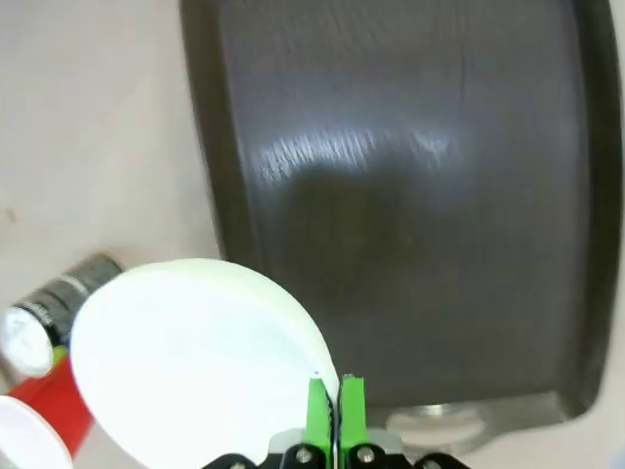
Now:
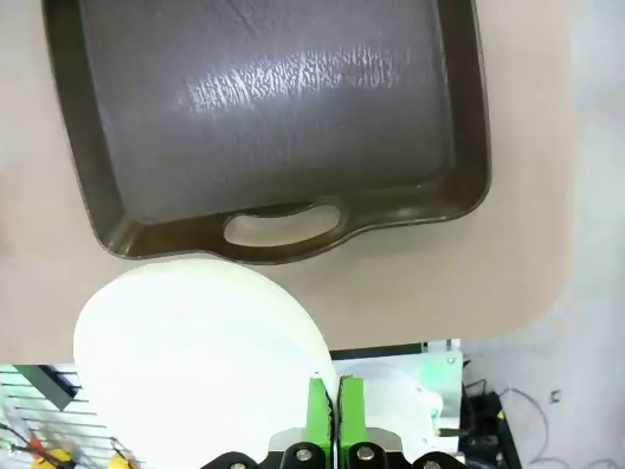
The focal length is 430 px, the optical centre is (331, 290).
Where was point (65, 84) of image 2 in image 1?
hidden
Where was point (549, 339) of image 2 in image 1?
hidden
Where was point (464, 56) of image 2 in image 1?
[601, 304]
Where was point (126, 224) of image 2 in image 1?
hidden
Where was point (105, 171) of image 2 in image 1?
hidden
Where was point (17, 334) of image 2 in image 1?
out of view
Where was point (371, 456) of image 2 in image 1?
on the gripper
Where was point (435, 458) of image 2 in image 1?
on the gripper
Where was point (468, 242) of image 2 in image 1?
[569, 424]
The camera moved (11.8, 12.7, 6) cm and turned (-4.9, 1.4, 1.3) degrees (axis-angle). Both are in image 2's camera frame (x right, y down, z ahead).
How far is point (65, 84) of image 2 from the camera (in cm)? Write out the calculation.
Same point in image 1: hidden, so can't triangulate
Depth by eye ≈ 24.3 cm
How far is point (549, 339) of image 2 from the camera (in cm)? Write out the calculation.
Same point in image 1: hidden, so can't triangulate
Depth by eye ≈ 140.4 cm
